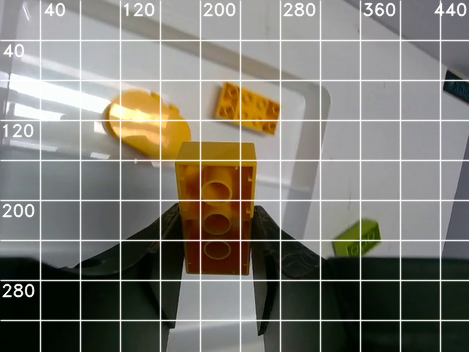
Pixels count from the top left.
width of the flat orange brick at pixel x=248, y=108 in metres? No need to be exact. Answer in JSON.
{"value_m": 0.03}
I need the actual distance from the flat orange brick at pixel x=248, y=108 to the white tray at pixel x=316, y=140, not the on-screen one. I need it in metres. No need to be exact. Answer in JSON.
{"value_m": 0.08}
